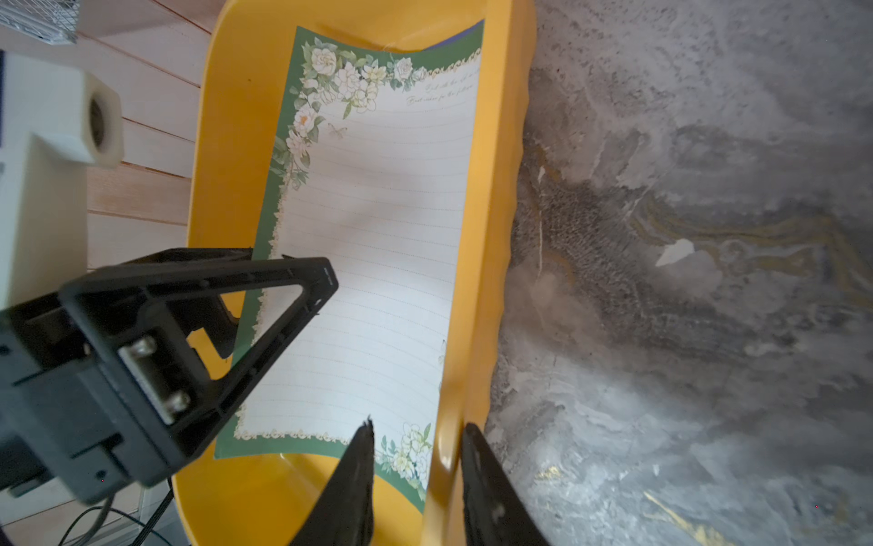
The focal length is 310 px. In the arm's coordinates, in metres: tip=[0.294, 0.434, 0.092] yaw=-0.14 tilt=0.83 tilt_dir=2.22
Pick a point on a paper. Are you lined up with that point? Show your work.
Paper: at (365, 194)
Spot straight below the gripper: (511, 388)
Offset right in the image ≈ -0.086 m
Offset up in the image ≈ 0.103 m
Image right, in the arm's axes = (cos(yaw), sin(yaw)) = (cos(-0.14), sin(-0.14)) = (0.990, -0.140)
Image up, in the arm's axes = (-sin(yaw), cos(yaw)) = (0.140, 0.990)
Move = offset right * image right + offset up * image up = -0.086 * (0.990, -0.140) + 0.103 * (0.140, 0.990) = (-0.071, 0.114) m
Target = tip + move = (0.294, 0.434) + (-0.071, 0.114) = (0.223, 0.548) m
Distance to move = sqrt((-0.071)^2 + 0.114^2) = 0.134 m
Lined up (within 0.02 m)? 0.134 >= 0.02, so no
